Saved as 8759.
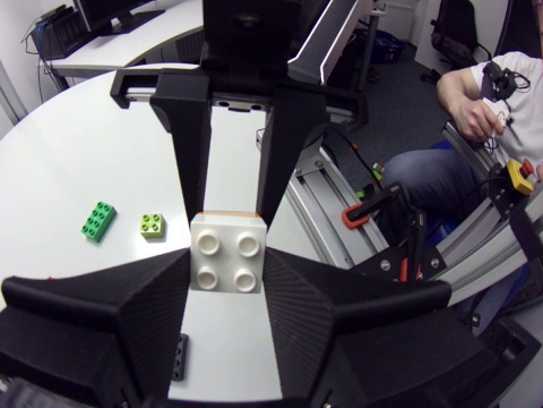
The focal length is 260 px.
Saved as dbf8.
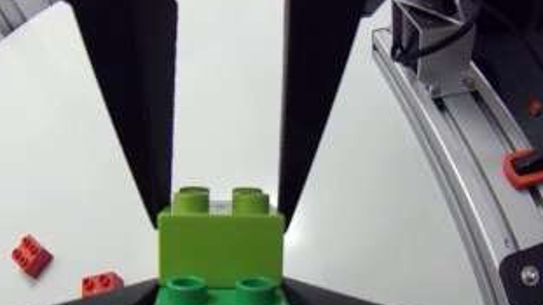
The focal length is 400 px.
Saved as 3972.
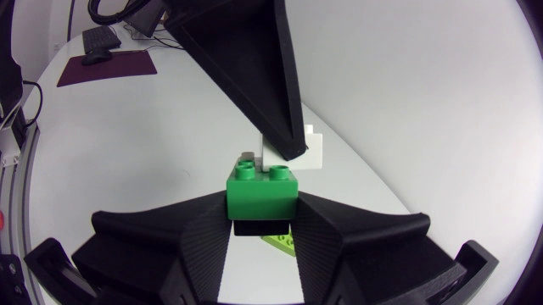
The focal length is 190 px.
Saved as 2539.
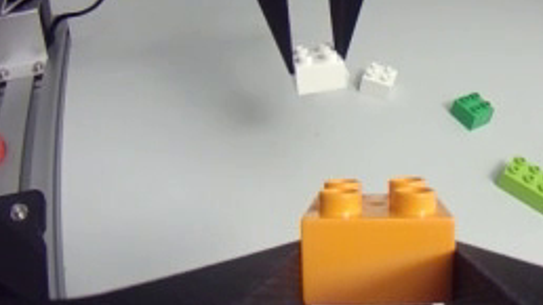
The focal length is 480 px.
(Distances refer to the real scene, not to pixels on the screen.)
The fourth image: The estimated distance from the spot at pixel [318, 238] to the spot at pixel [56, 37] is 475 millimetres.
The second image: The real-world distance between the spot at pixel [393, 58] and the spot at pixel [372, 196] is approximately 129 millimetres.
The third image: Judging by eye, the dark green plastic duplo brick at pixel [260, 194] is 83 millimetres from the camera.
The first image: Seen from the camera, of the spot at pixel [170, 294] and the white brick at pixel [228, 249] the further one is the white brick at pixel [228, 249].
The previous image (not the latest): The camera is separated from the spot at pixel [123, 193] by 226 millimetres.
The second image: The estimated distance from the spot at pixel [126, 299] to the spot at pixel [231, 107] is 359 millimetres.
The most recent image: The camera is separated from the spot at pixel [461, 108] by 450 millimetres.
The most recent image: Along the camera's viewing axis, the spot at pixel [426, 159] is 420 millimetres out.
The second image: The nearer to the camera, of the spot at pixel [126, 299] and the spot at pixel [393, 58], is the spot at pixel [126, 299].
